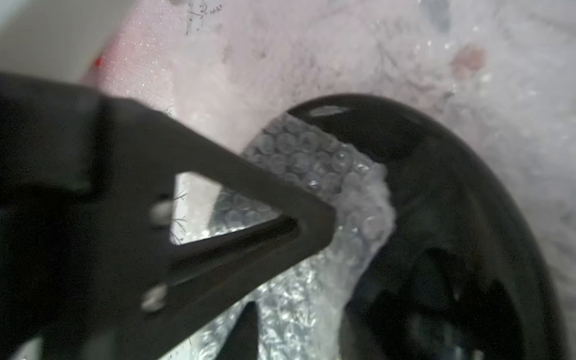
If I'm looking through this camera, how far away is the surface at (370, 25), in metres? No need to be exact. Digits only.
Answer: 0.13
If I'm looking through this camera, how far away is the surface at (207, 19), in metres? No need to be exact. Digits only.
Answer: 0.25
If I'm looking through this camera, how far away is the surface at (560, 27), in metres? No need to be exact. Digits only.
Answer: 0.08
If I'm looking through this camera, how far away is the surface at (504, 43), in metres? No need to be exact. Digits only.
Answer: 0.09
